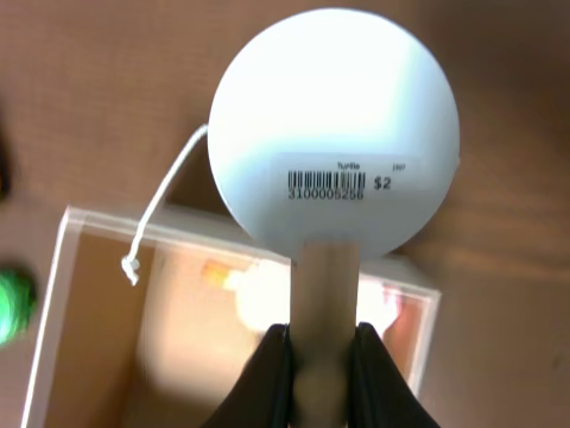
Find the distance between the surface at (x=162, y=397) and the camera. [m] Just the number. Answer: 0.308
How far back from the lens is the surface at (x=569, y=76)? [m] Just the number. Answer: 0.251
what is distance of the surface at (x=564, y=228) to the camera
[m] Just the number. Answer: 0.254
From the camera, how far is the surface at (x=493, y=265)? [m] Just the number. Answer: 0.263
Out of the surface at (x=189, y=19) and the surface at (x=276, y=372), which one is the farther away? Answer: surface at (x=189, y=19)
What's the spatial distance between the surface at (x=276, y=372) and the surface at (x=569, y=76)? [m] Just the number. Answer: 0.300
